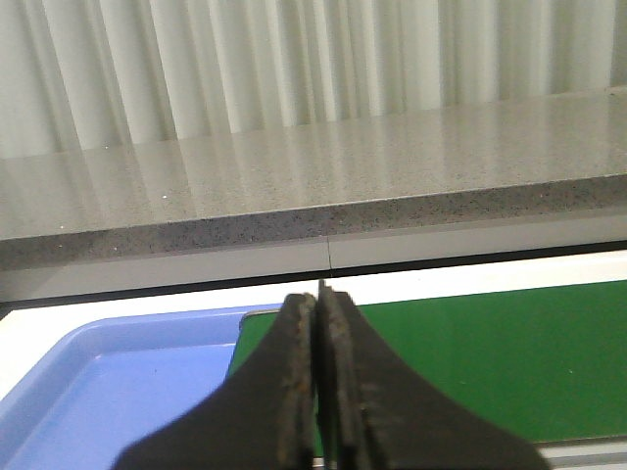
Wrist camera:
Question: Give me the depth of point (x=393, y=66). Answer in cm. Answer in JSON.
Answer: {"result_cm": 104.9}

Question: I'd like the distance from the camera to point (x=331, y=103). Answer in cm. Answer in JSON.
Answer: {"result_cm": 107.6}

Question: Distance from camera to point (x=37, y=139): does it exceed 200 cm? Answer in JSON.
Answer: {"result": false}

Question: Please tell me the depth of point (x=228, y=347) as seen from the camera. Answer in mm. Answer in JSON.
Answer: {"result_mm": 474}

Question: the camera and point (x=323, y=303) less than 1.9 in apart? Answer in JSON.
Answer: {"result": false}

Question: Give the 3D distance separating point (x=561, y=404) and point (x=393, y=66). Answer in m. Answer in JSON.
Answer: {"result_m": 0.888}

